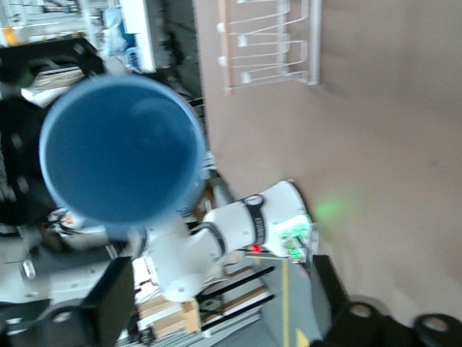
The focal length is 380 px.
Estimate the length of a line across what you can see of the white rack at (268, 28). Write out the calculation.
Real size ~ 21.5 cm
Opposite edges: (217, 30), (320, 30)
Size in pixels = 320 - 217 = 103 px
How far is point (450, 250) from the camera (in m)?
0.594
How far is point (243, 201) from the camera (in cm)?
103.0
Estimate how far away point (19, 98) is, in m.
0.237
